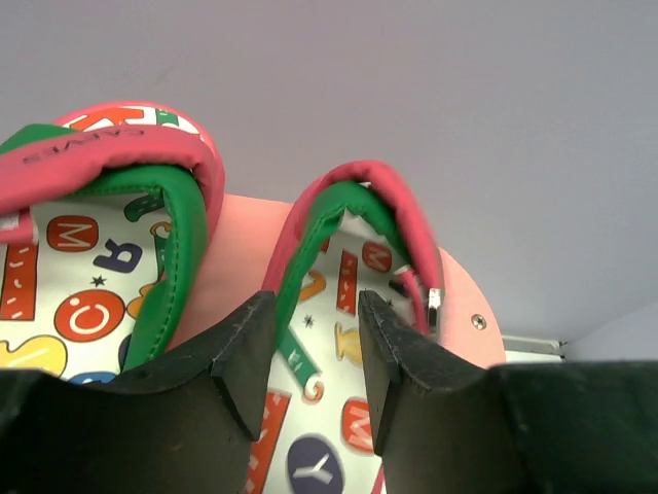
Is the flip-flop @ <80, 311> to the gripper's left or to its right?
Options: left | right
left
